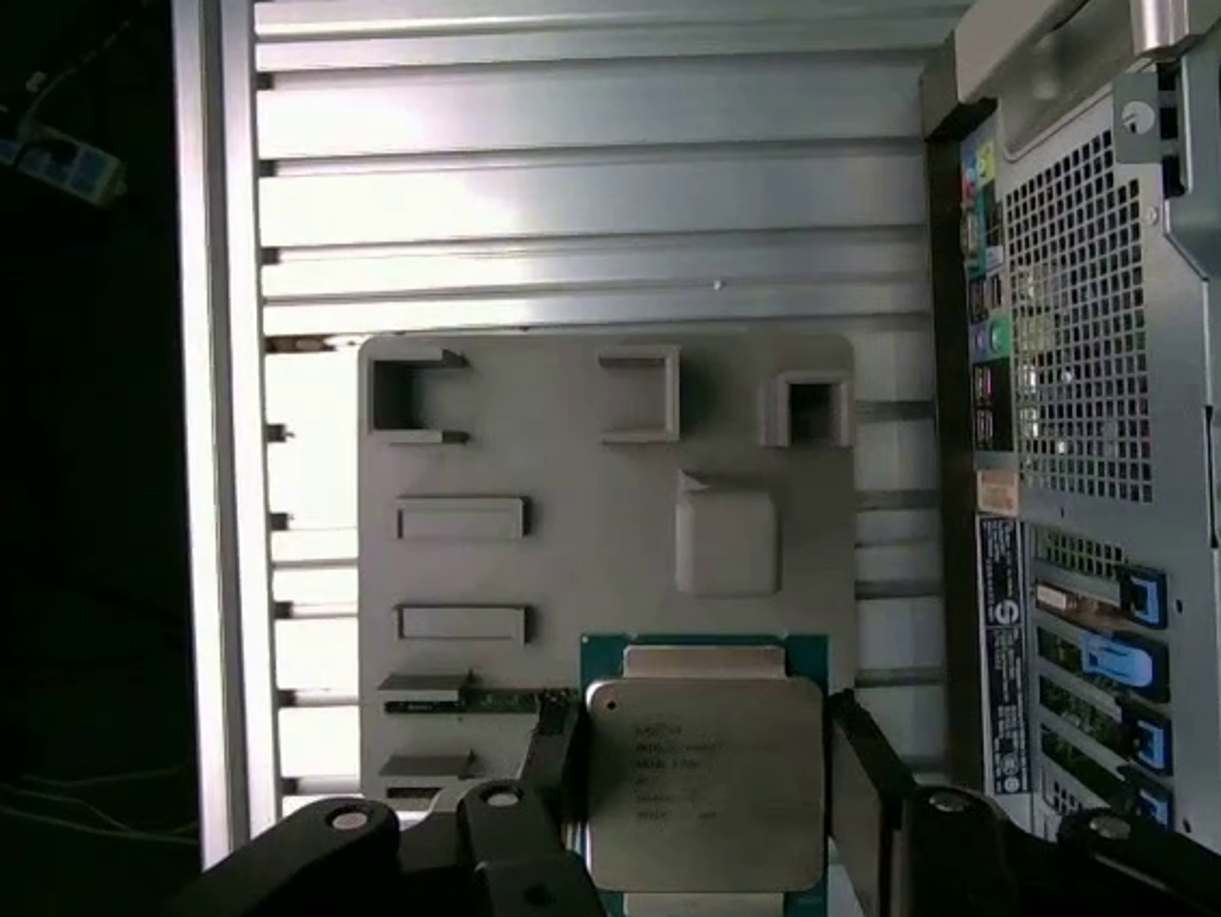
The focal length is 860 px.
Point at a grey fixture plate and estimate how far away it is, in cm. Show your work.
Location: (607, 529)
Opposite edges: (359, 572), (853, 568)
Apparent size = √((853 − 359)² + (572 − 568)²) = 494 px
Real size ≈ 21.8 cm
Depth = focal length × real size ÷ apparent size = 860 × 21.8 ÷ 494 = 38.0 cm
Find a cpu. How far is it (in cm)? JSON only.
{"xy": [706, 784], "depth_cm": 15.0}
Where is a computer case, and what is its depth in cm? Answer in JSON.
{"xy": [1101, 331], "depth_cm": 26.1}
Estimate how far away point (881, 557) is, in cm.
38.2
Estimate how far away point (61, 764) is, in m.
1.22
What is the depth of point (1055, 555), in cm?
32.0
